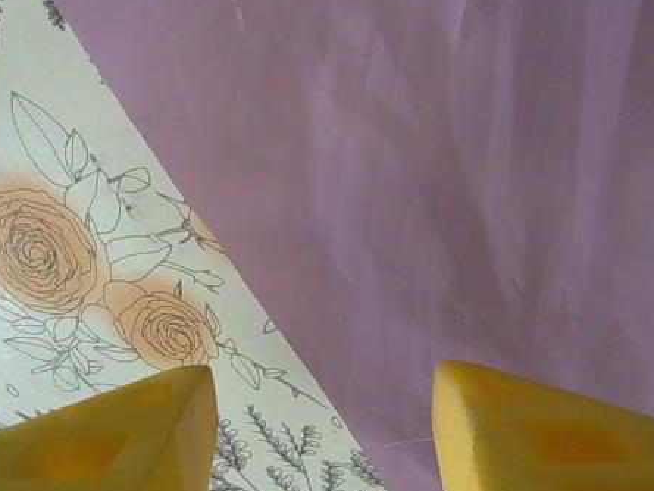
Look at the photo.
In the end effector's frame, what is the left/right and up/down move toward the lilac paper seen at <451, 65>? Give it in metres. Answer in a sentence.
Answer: You'd move 0.03 m to the right and 0.04 m up.
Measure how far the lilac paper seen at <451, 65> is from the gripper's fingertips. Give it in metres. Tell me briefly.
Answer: About 0.06 m.
